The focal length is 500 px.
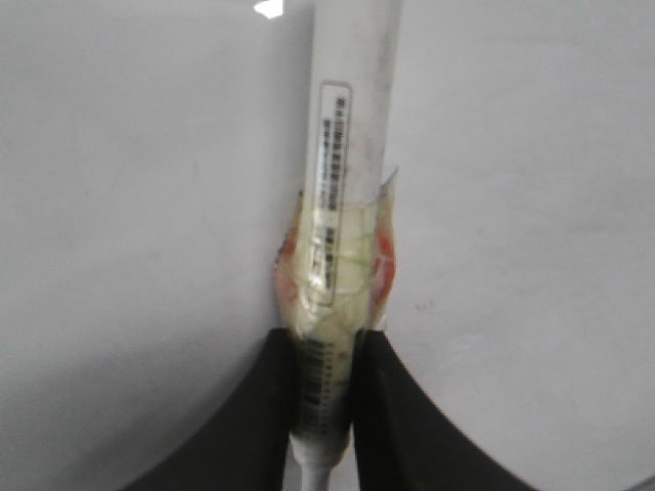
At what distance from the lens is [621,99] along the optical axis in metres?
0.136

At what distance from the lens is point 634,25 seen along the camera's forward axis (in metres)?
0.129

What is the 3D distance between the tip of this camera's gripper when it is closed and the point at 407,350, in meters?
0.042

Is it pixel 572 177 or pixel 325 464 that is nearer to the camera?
pixel 325 464

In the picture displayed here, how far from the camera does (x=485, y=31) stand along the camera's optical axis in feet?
0.397

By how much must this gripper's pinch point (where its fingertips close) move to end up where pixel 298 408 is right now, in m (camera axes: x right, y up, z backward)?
(-0.006, -0.007, 0.005)

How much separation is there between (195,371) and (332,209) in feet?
0.228

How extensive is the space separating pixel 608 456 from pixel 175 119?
18.4 cm

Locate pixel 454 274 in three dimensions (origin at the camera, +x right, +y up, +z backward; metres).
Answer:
(0.036, -0.014, -0.144)

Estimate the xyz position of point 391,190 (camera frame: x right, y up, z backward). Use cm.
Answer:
(1.6, 0.9, -13.0)

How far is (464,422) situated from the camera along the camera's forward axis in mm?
162

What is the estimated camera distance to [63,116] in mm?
108

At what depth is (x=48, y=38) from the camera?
10.3 centimetres

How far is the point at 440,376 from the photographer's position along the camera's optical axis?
0.156m

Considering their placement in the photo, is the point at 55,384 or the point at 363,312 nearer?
the point at 363,312

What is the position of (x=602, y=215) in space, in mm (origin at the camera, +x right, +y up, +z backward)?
(80, 3, -148)

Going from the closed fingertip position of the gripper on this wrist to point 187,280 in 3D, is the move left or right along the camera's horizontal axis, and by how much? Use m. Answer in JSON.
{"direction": "left", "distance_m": 0.035}

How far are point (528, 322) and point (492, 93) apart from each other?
7.1cm

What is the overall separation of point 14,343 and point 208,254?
51 millimetres

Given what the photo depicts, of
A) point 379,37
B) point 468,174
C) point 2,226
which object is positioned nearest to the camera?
point 379,37

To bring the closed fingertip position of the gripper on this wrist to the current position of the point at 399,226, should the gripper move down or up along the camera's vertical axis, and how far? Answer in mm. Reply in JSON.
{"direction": "up", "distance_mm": 33}

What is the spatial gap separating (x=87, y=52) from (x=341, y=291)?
0.072 meters

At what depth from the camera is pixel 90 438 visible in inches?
5.48

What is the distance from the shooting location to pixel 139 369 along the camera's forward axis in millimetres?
134

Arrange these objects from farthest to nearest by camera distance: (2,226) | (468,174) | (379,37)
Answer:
(468,174)
(2,226)
(379,37)

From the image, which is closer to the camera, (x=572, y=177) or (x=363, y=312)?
(x=363, y=312)
